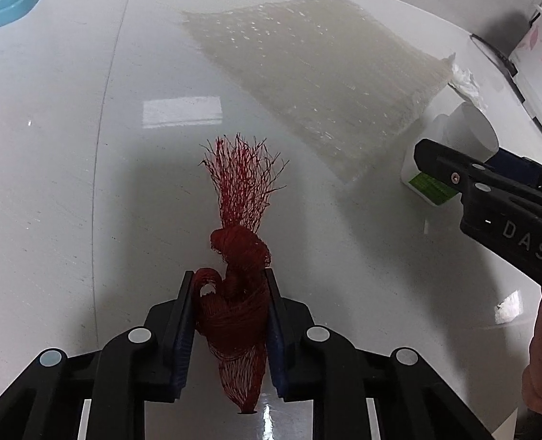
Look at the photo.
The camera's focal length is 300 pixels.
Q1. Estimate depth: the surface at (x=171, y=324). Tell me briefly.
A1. The surface at (x=171, y=324) lies at roughly 0.081 m from the camera.

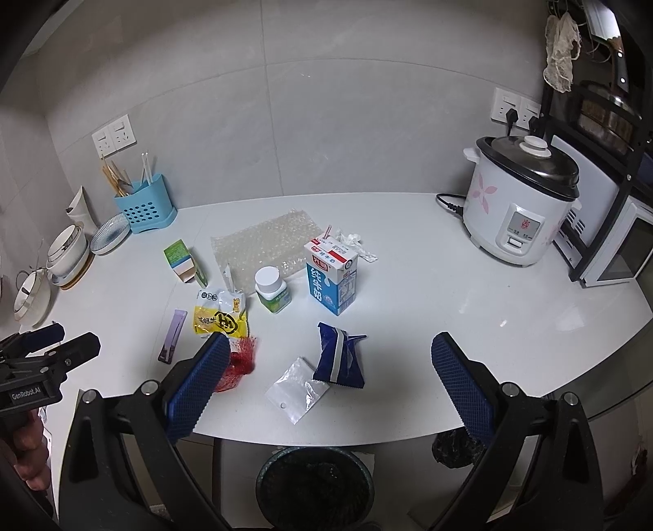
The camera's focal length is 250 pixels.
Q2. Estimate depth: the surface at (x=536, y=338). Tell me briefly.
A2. The surface at (x=536, y=338) lies at roughly 0.325 m from the camera.

